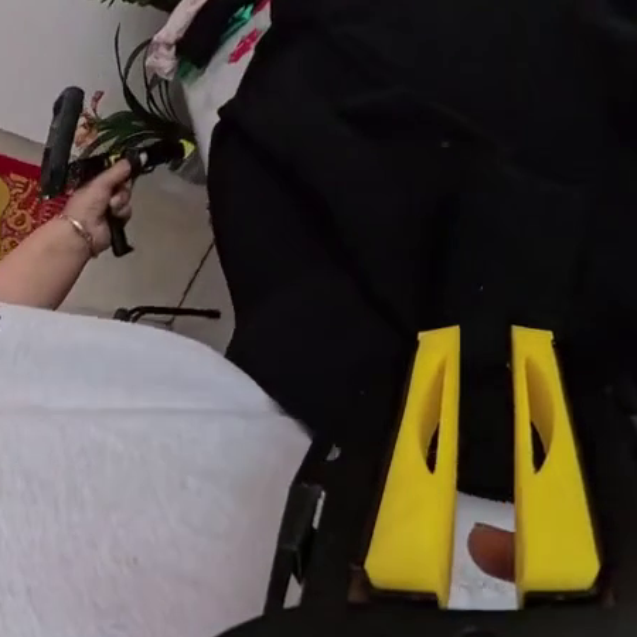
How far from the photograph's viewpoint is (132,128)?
1.362m

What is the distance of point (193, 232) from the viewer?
2195 millimetres

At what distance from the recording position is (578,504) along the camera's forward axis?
0.054 m

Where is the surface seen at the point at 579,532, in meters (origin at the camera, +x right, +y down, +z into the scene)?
(0.041, 0.037, 0.050)

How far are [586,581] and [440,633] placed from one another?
26mm

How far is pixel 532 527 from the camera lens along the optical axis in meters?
0.055

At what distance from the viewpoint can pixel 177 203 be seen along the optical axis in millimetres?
2033

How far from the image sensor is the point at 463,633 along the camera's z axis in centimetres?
4.1

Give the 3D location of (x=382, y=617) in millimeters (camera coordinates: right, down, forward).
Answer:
(6, 42, 46)

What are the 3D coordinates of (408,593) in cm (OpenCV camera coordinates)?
(1.2, 4.6, 5.5)

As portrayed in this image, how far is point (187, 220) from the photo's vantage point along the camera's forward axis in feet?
6.933

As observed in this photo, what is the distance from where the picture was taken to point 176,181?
1587 mm

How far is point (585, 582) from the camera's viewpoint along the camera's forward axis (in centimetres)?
4.4

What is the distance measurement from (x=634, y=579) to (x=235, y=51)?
857mm
